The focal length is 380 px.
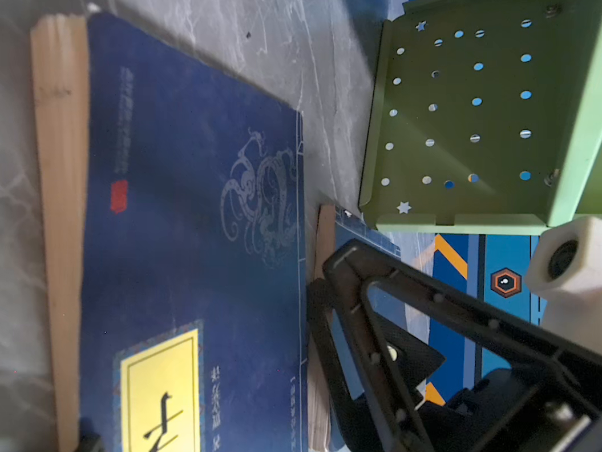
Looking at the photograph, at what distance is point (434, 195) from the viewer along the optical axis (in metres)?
0.293

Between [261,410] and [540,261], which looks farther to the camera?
[540,261]

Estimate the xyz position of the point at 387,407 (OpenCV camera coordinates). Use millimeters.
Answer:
(24, 48, 111)

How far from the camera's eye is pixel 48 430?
86 millimetres

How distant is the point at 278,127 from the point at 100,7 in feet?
0.280

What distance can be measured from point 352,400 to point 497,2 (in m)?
0.307

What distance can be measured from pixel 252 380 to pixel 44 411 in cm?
8.0

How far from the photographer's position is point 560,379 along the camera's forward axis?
0.357ft

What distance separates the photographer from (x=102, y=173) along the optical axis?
0.287 feet

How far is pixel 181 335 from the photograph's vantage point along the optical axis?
0.369ft

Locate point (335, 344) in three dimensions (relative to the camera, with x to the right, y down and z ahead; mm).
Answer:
(17, 60, 209)

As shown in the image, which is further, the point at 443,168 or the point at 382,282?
the point at 443,168

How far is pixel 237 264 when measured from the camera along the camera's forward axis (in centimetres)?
14.1

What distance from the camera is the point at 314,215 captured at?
230 millimetres

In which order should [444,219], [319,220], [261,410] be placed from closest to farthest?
1. [261,410]
2. [319,220]
3. [444,219]

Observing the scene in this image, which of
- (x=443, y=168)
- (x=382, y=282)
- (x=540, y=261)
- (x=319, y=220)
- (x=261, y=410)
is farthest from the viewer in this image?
(x=443, y=168)

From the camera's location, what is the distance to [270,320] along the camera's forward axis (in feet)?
0.539

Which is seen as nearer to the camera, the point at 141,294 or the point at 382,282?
the point at 141,294

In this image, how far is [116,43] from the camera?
0.298 ft

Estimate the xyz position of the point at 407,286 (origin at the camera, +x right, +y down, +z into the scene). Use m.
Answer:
(0.033, 0.018, 0.127)

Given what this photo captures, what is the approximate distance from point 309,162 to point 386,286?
0.112 m

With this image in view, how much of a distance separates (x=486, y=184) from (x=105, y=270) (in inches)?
10.28

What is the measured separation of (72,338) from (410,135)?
0.287m
